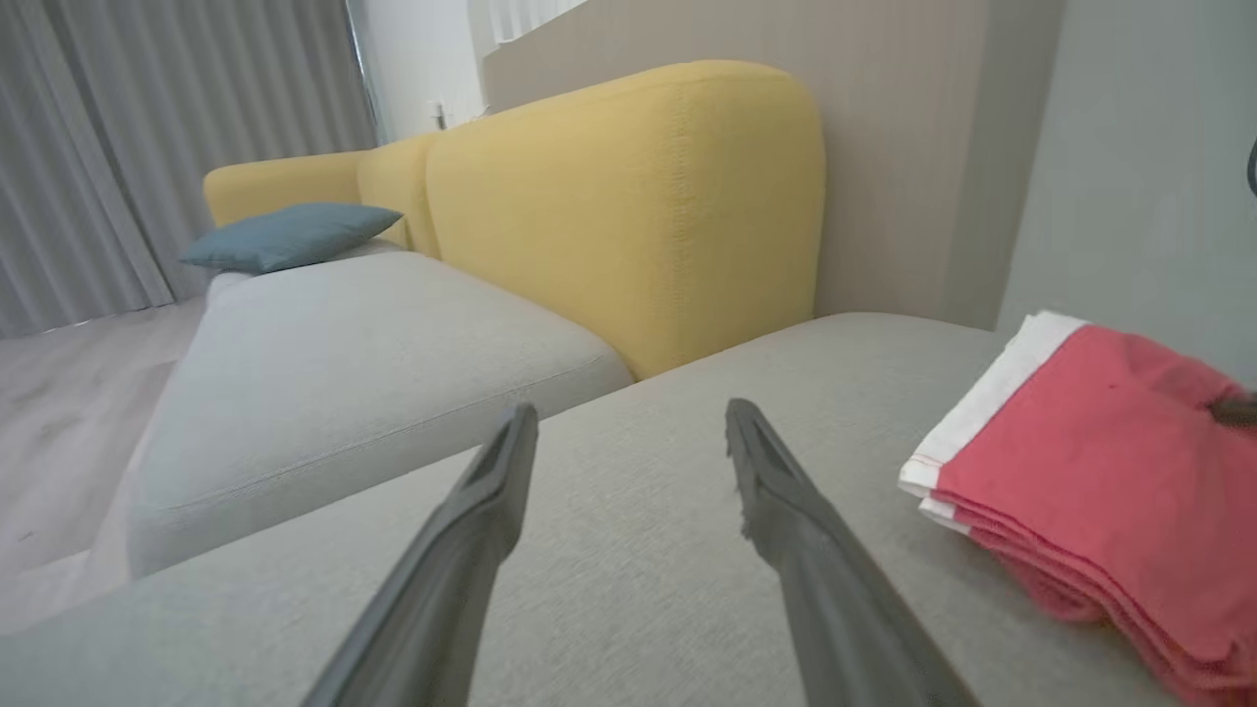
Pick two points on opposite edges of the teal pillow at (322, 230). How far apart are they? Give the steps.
Actual size ~ 67.2 cm
Opposite edges: (180, 258), (401, 215)
Size in pixels = sqrt((401 - 180)**2 + (258 - 215)**2) = 225 px
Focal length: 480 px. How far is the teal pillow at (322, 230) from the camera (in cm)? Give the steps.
Distance from the camera = focal length * actual size / size in pixels = 480 * 67.2 / 225 = 143.4 cm
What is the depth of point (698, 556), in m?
0.250
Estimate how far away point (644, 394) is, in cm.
44.2
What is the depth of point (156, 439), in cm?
50.0
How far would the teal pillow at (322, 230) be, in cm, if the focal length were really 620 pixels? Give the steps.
Distance from the camera = focal length * actual size / size in pixels = 620 * 67.2 / 225 = 185.2 cm
